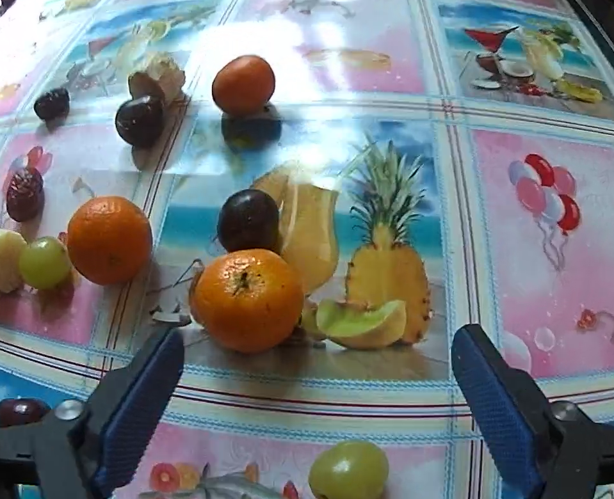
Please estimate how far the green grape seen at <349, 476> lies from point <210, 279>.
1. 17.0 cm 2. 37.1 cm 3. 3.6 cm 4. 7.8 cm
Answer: 4. 7.8 cm
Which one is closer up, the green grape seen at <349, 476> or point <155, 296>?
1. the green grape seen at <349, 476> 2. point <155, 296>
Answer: 1. the green grape seen at <349, 476>
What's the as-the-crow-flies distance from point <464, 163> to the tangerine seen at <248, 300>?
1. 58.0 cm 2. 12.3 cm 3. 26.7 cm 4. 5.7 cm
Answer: 2. 12.3 cm
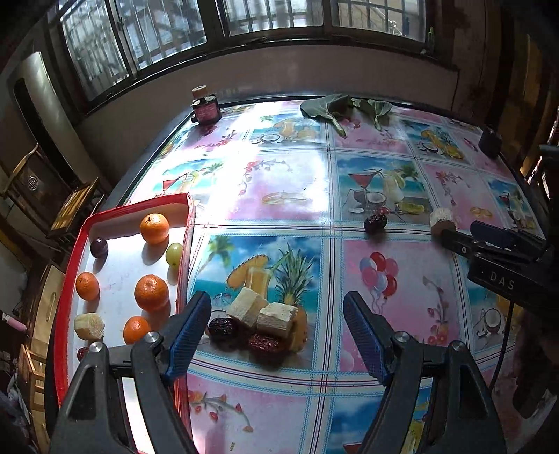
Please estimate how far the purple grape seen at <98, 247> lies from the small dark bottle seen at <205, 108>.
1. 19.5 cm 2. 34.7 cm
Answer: 2. 34.7 cm
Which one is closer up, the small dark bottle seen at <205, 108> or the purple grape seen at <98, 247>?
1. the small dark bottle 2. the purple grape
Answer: 2. the purple grape
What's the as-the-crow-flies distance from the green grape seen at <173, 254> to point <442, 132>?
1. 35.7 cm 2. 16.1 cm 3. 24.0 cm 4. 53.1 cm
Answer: 4. 53.1 cm
